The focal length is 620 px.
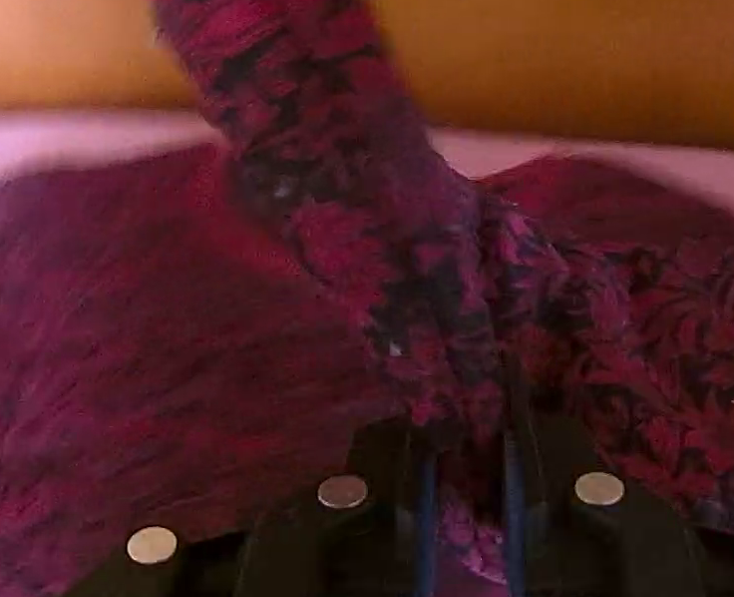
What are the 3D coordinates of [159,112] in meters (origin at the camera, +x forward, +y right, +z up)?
(0.376, -0.138, 0.116)

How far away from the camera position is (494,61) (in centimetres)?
29.4

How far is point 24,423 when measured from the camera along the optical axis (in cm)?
22.4

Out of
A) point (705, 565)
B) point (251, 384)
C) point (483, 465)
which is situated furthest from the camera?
point (251, 384)

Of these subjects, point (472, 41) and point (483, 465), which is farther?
point (472, 41)

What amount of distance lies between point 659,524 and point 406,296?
0.174 ft

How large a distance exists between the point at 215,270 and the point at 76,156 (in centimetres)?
18.0

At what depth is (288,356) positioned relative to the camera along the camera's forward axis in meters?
0.223

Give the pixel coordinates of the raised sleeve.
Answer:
(301, 114)

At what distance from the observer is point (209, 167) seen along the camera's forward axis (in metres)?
0.285

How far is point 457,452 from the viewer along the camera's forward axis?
0.341 feet

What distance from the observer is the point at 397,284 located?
0.100 meters

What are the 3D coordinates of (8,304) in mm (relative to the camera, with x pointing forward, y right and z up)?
(257, -170, -8)

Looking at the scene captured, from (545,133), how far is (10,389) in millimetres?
298

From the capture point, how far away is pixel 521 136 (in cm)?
32.7

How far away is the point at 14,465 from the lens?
215 mm

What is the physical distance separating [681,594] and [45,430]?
9.11 inches
